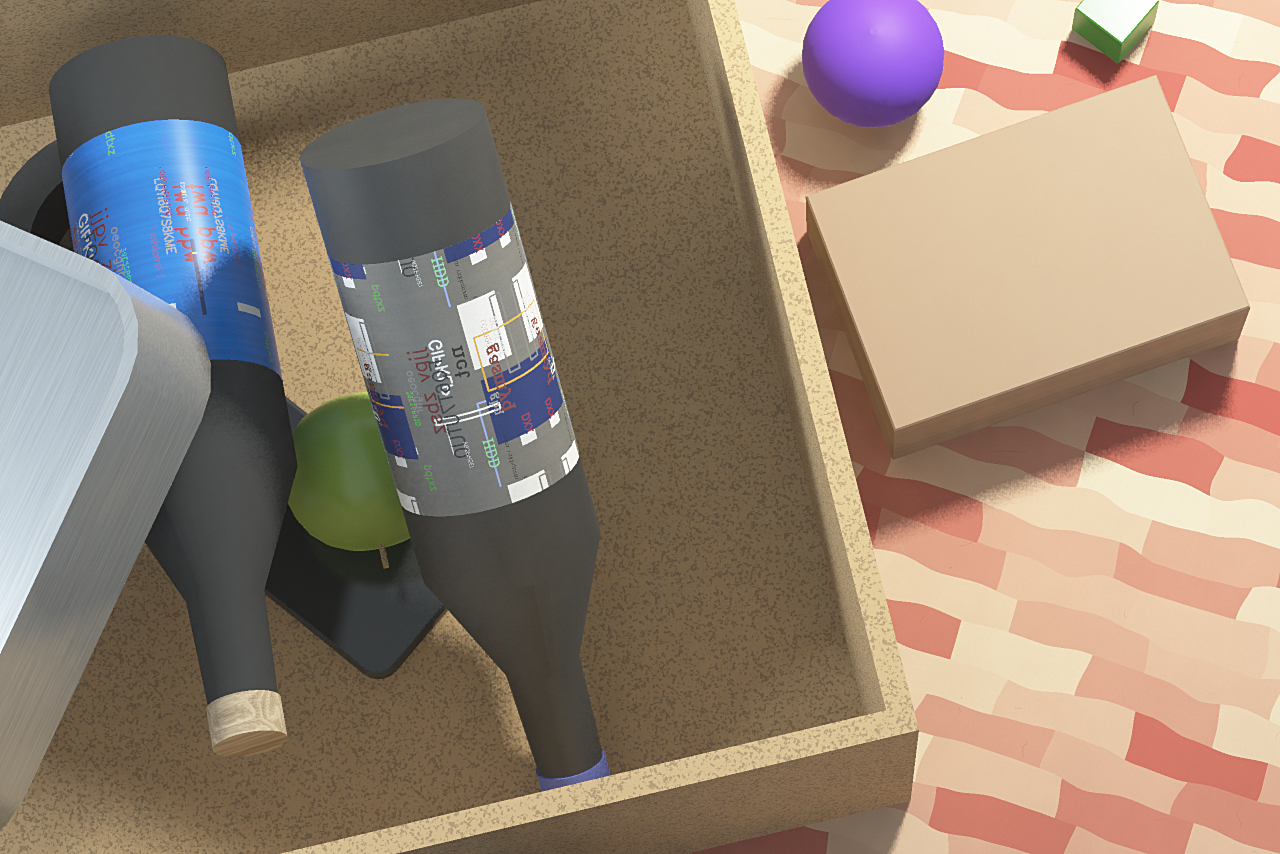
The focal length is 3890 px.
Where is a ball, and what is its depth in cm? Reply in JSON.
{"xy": [872, 60], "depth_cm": 167.2}
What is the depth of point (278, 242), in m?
1.72
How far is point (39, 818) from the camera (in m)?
1.66
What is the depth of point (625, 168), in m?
1.73
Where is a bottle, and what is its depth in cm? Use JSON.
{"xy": [468, 401], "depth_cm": 153.8}
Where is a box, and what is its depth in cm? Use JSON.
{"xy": [1025, 266], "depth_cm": 165.5}
